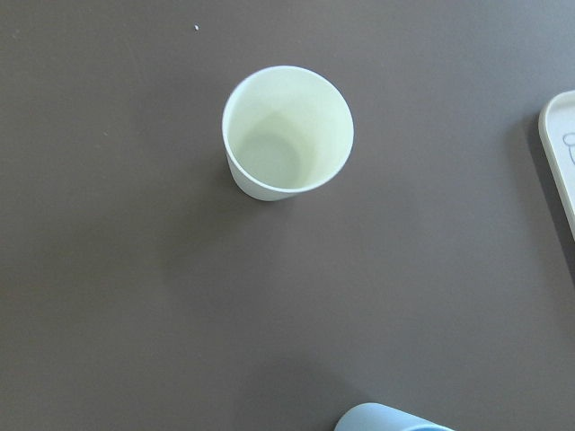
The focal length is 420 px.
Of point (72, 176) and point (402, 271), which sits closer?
point (72, 176)

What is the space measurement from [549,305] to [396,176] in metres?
0.168

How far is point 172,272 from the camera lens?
29.2cm

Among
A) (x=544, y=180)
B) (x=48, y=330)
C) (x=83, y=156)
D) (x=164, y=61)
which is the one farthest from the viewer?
(x=544, y=180)

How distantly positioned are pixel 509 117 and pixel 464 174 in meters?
0.074

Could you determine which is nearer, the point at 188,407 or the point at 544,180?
the point at 188,407

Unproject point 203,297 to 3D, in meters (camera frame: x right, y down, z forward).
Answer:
(-0.059, 0.056, 0.293)

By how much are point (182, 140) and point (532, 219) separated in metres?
0.296

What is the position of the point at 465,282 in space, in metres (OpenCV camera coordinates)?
(0.143, 0.052, 0.335)

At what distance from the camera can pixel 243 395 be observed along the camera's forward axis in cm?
28.8

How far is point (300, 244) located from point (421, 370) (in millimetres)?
132

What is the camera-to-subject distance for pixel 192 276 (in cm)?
29.4

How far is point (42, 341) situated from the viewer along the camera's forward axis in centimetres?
26.9

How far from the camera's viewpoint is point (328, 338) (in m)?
0.306

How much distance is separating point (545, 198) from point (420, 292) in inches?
5.78

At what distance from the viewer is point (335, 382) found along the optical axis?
0.992ft

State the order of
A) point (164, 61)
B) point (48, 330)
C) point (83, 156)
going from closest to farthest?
point (48, 330)
point (83, 156)
point (164, 61)

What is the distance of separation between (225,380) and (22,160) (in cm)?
20.5

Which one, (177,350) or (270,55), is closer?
(177,350)

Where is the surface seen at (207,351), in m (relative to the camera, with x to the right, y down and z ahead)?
(-0.055, 0.092, 0.288)

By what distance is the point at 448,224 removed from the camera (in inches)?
13.38

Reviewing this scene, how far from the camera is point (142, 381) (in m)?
0.277

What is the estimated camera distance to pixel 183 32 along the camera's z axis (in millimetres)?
321
